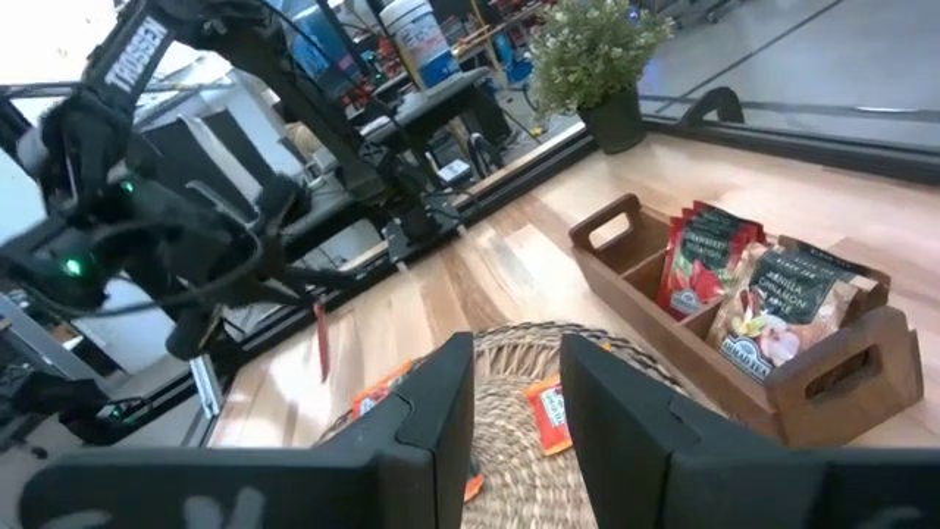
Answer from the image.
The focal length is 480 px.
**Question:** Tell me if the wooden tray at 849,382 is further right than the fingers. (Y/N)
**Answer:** Y

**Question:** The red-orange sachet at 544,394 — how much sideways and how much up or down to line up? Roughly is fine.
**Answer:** 0.04 m right; 0.16 m down

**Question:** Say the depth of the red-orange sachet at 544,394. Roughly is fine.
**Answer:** 0.36 m

